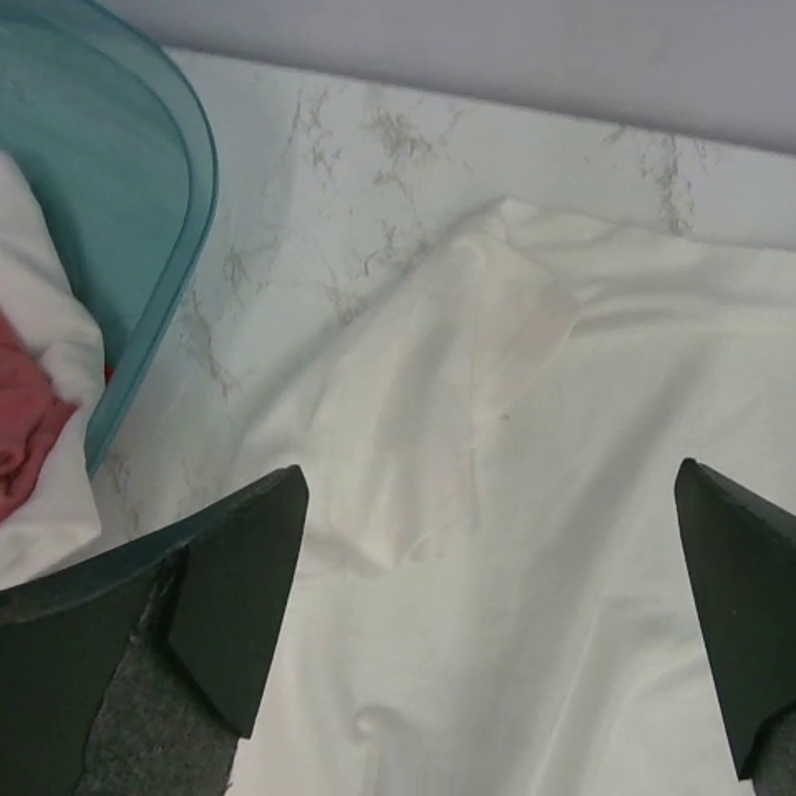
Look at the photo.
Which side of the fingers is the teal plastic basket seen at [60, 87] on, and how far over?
22.1 cm to the left.
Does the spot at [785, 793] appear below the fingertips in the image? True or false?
True.
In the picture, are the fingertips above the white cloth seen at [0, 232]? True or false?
False.
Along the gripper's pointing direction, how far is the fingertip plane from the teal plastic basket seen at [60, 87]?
I'd say 25.4 cm.
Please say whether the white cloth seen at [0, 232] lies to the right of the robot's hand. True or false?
False.
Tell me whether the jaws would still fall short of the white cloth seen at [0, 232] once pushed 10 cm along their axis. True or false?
True.
